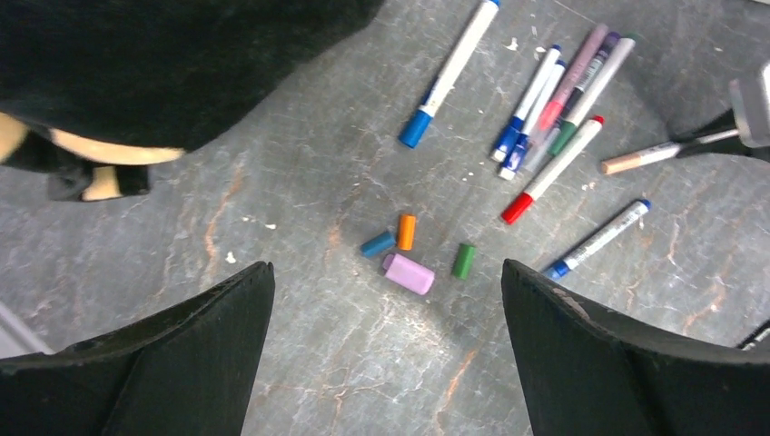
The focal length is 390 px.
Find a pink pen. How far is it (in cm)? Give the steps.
Position in the image: (552, 111)
Edge pixels: (540, 130), (603, 24)
Apparent span = √((603 - 540)² + (130 - 24)²) = 123 px
Real span ≈ 10.6 cm
Distance from the camera = focal length · real span / apparent span = 390 · 10.6 / 123 = 33.6 cm
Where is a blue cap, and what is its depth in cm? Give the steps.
Position in the image: (412, 132)
Edge pixels: (406, 144), (424, 113)
Apparent span = √((424 - 406)² + (144 - 113)²) = 36 px
Real span ≈ 3.1 cm
Distance from the camera = focal length · real span / apparent span = 390 · 3.1 / 36 = 33.6 cm
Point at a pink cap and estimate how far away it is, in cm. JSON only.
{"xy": [408, 272], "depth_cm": 34.0}
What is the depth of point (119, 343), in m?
0.076
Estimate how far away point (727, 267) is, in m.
0.361
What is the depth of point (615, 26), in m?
0.343
